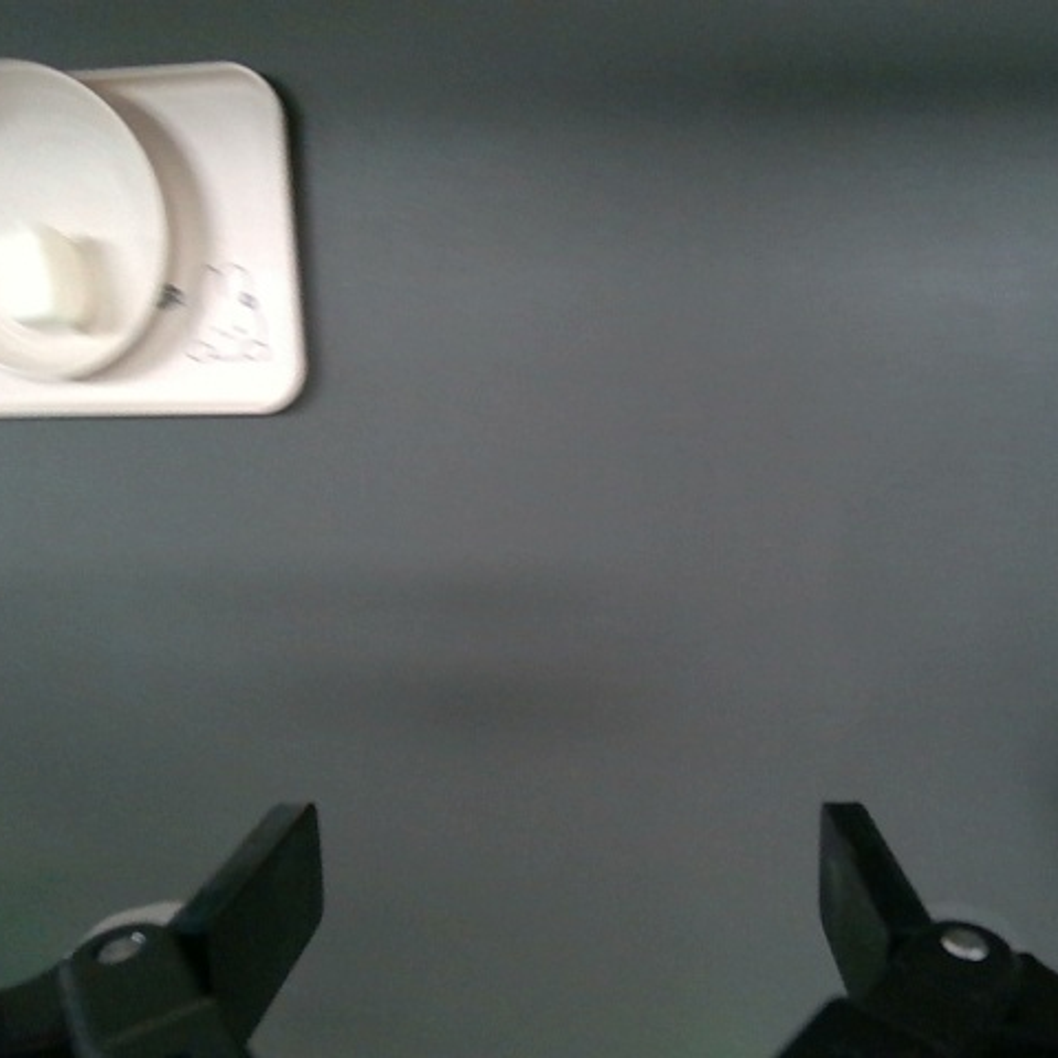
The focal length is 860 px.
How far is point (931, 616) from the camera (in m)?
0.55
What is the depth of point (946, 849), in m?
0.58
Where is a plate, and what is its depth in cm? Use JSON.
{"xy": [9, 148], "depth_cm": 56.7}
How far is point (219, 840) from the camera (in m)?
0.66
